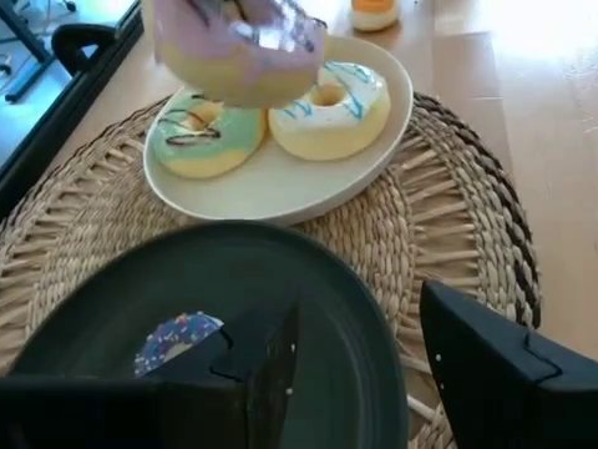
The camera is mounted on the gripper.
Q: In the photo, does the green donut at (206, 135) appear to the left of the hand?
A: Yep.
Q: what's the in-plane offset to the cream donut at (330, 110) from the tool tip's line
Write numbers in words.
A: Left by one centimetre, up by four centimetres.
Q: Estimate the sideways and vertical offset of the black plate at (336, 312) from the gripper's line of sight. Write numbers in words.
A: Left by one centimetre, down by five centimetres.
Q: i need the depth for the green donut at (206, 135)
Write numbers in words.
A: Twenty-seven centimetres.
Q: In the approach direction, what's the distance between the fingertips and the cream donut at (330, 110)? Write numbers in words.
A: Seventeen centimetres.
Q: on the wrist cam picture how far up or down is the green donut at (206, 135) from where the fingers aim
Write numbers in words.
A: Up by two centimetres.
Q: What is the projected distance from the fingertips to the black plate at (336, 312) along the approach direction? Write numbers in words.
A: Eight centimetres.
